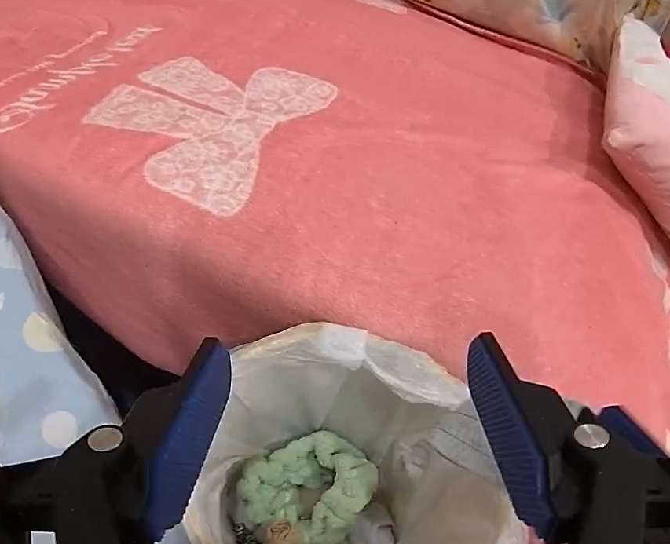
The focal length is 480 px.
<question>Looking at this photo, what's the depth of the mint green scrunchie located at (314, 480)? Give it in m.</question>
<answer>0.485 m</answer>
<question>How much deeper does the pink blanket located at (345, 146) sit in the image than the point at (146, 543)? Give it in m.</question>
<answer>0.441 m</answer>
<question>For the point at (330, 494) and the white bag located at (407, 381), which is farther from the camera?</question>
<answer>the point at (330, 494)</answer>
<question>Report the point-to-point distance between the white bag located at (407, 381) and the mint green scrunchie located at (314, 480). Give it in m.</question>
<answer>0.192 m</answer>
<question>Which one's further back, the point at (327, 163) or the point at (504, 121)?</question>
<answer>the point at (504, 121)</answer>
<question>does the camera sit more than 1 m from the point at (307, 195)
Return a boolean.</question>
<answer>false</answer>
